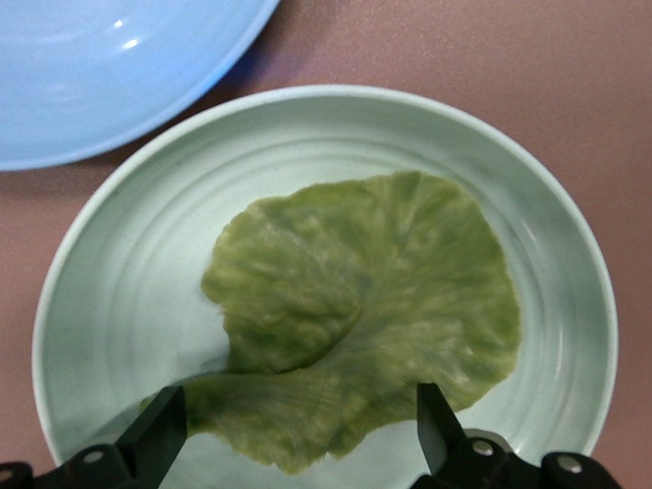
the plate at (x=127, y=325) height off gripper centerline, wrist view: Up: 0.033 metres
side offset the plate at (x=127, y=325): Left: 0.063 metres
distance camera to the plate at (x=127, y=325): 0.144 metres
